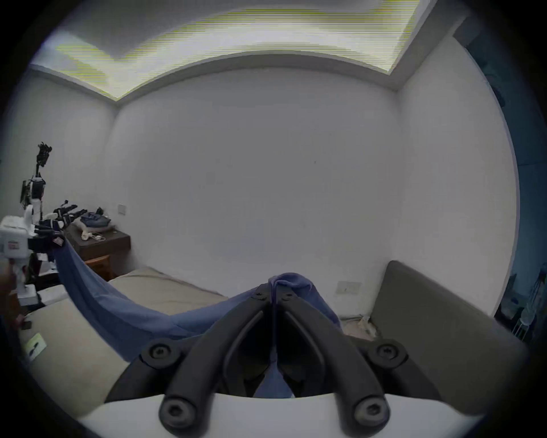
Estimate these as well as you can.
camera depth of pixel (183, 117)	105 centimetres
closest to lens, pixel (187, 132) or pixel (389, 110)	pixel (389, 110)
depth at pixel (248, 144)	100 centimetres
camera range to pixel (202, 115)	103 centimetres
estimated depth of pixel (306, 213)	99 centimetres
